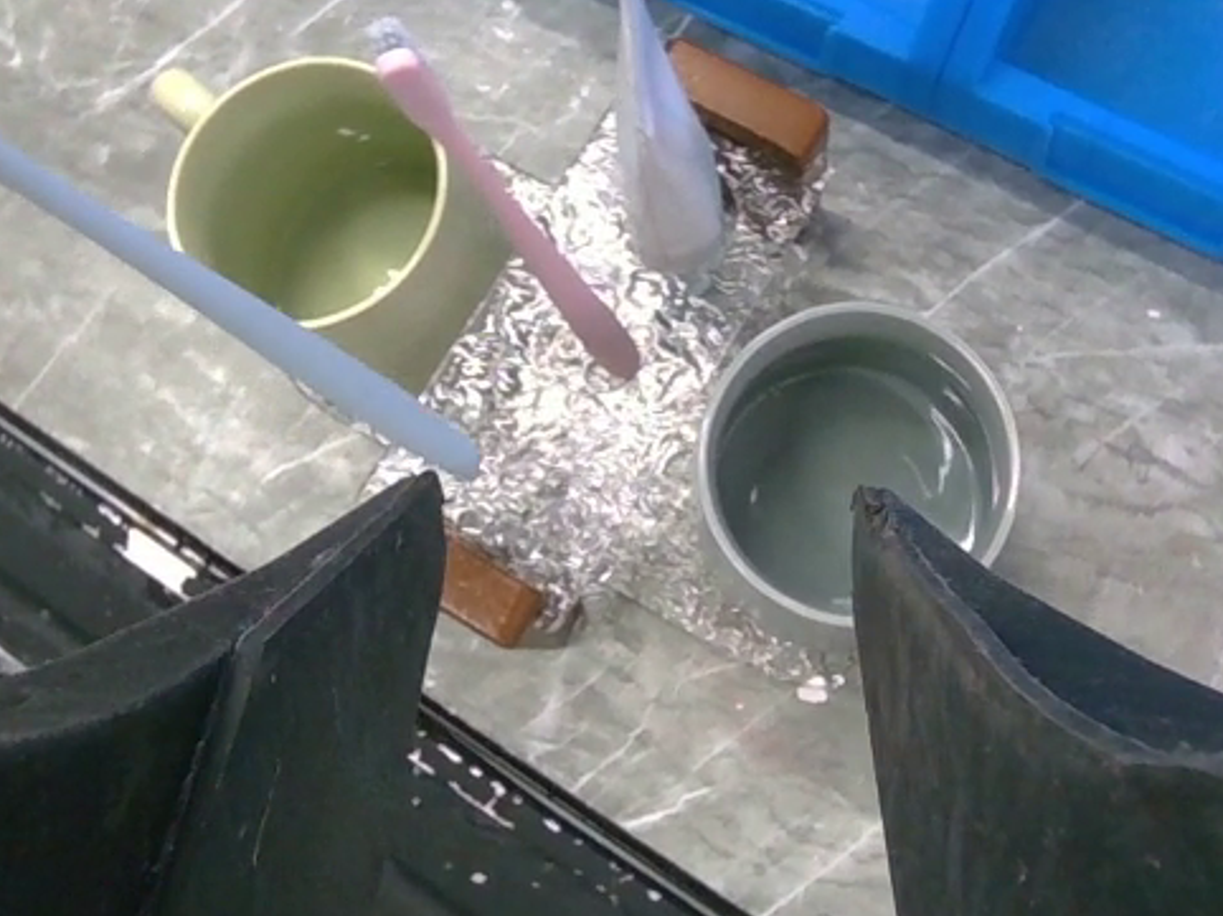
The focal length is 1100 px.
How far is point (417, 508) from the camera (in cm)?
13.5
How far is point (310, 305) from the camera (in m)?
0.422
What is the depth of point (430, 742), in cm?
38.1
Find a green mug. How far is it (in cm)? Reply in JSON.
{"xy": [328, 214], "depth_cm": 42.0}
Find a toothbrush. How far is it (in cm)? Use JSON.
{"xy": [412, 82], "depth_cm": 23.6}
